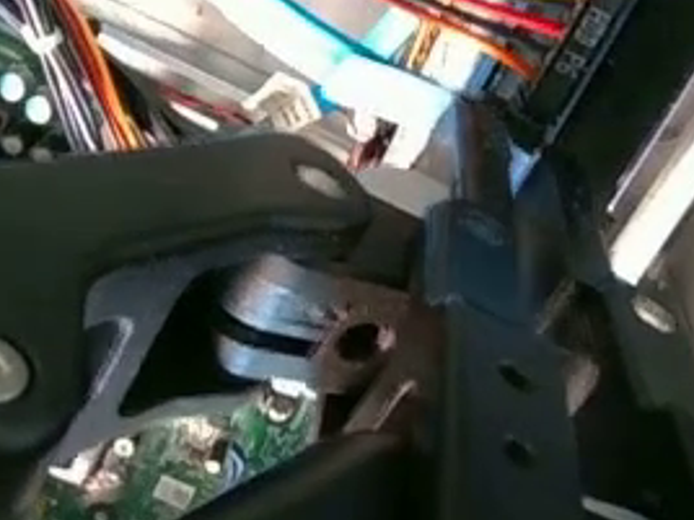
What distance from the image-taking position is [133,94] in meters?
0.26

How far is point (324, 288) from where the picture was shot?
4.27 inches

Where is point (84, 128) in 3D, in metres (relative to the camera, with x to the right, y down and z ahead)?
(-0.065, -0.033, 0.261)

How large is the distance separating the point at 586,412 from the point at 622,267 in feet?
0.20

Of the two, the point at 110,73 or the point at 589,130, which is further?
the point at 110,73

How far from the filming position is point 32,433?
0.235 feet

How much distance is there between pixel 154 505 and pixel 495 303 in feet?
0.99

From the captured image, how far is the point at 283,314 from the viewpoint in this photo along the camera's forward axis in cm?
10.9

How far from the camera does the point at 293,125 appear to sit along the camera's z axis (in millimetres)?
266

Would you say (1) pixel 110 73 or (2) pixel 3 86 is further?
(2) pixel 3 86

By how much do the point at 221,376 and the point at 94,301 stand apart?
27 mm

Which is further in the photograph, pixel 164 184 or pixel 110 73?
pixel 110 73

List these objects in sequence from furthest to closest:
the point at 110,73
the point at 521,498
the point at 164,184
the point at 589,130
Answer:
the point at 110,73
the point at 589,130
the point at 164,184
the point at 521,498

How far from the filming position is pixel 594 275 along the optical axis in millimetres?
121

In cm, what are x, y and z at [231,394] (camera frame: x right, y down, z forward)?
(-1.2, 1.5, 11.3)

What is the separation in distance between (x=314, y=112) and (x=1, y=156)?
112 mm

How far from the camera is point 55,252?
0.283 ft

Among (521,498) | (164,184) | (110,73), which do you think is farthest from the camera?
(110,73)

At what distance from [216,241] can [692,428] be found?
4.8 centimetres

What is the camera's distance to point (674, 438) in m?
0.09

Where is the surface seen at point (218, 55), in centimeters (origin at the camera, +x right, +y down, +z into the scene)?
(-3.9, -6.3, 31.9)

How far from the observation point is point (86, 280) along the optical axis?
85 millimetres

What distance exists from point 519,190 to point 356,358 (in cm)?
3.9
